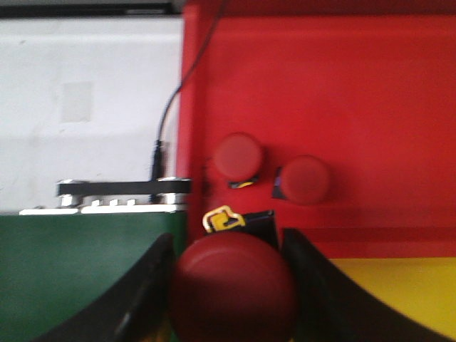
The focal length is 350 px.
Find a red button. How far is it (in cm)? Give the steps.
Position in the image: (234, 295)
Edge pixels: (173, 287), (293, 287)
Size in the image = 293 − 173 = 120 px
Real size ≈ 3.2 cm
Distance = focal length × real size ÷ size in the image = 350 × 3.2 ÷ 120 = 9.3 cm
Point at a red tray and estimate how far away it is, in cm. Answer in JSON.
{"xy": [398, 85], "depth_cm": 34.5}
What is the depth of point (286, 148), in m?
0.338
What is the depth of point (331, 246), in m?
0.297
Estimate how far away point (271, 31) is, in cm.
35.7
